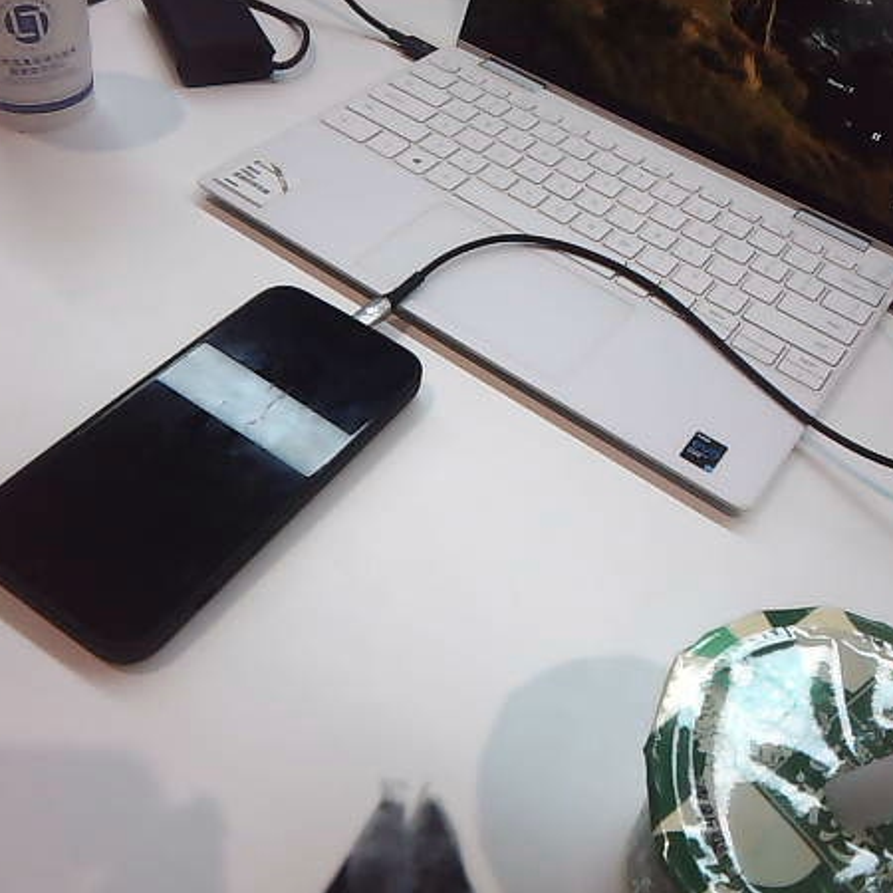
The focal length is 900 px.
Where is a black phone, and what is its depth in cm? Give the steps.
Position in the image: (201, 467)
Edges: (34, 611), (340, 311)
Apparent size = sqrt((340 - 34)**2 + (611 - 311)**2) = 429 px
Physical size ~ 16.4 cm
Depth = focal length * physical size / apparent size = 900 * 16.4 / 429 = 34.4 cm
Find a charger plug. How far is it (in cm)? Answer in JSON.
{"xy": [374, 308], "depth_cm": 38.4}
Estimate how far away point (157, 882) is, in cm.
24.7
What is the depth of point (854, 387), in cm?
41.0
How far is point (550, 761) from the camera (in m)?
0.283
